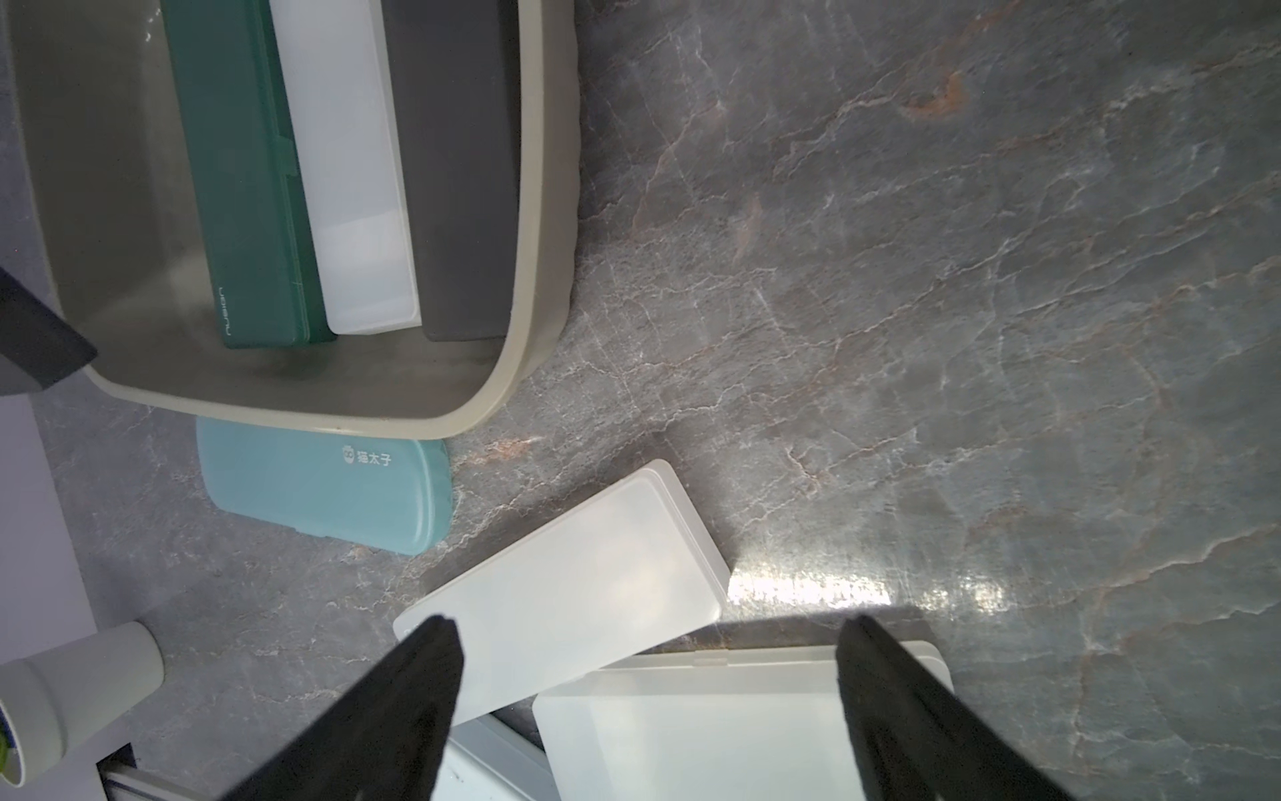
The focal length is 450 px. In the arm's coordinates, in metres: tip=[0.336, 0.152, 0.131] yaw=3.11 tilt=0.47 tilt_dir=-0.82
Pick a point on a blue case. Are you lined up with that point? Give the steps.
Blue case: at (367, 490)
Spot straight below the gripper: (734, 474)
Error right in the picture: about -0.211 m
Error up in the picture: about -0.028 m
Picture right, in the arm's axes = (cos(yaw), sin(yaw)) = (cos(3.11), sin(3.11)) = (-1.000, 0.032)
Picture up, in the arm's axes = (-sin(yaw), cos(yaw)) = (-0.032, -1.000)
Move = error right * picture right + error up * picture up = -0.211 * (-1.000, 0.032) + (-0.028) * (-0.032, -1.000) = (0.212, 0.021) m
Goal = tip + move = (0.336, 0.152) + (0.212, 0.021) = (0.548, 0.173) m
Length of the move = sqrt(0.212^2 + 0.021^2) = 0.213 m
Lined up (within 0.02 m)? 0.213 >= 0.02, so no
